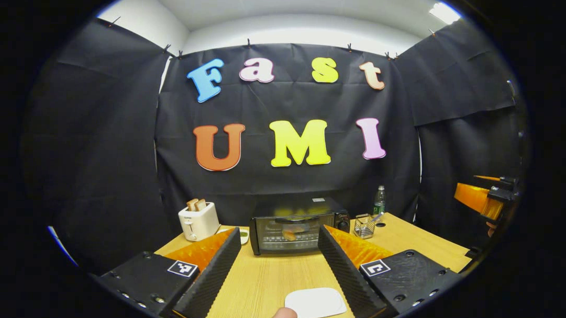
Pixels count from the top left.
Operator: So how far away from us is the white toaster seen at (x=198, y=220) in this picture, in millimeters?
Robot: 546 millimeters
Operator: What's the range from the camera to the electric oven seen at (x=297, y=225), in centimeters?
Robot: 48.2 centimeters
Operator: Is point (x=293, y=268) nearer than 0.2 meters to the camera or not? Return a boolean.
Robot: false
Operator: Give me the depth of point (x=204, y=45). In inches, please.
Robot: 36.3 inches
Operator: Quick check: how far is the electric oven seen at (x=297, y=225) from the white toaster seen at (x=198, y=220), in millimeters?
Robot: 377 millimeters
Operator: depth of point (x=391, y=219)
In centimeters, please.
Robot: 64.0 centimeters
